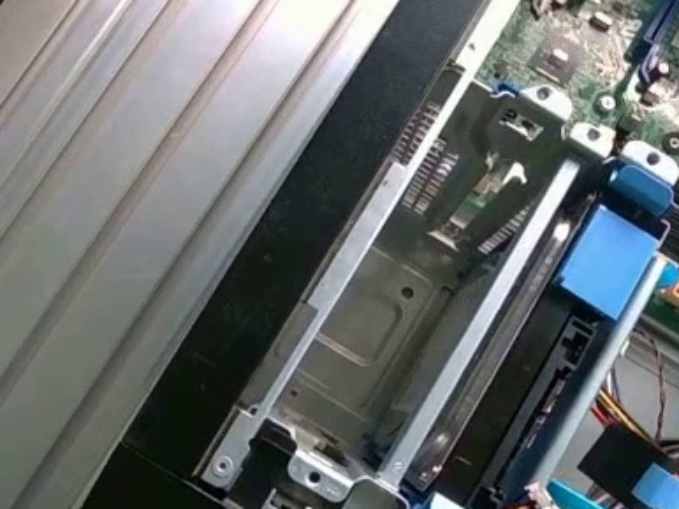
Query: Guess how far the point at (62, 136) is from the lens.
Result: 359 mm from the camera.
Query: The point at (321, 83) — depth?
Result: It's about 370 mm away.
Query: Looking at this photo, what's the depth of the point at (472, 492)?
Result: 184 mm.
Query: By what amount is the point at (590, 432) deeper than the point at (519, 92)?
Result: Roughly 129 mm.
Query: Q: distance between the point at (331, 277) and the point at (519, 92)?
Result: Approximately 77 mm.
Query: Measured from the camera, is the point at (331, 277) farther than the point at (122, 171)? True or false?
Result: False.
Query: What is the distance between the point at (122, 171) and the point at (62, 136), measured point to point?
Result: About 36 mm.
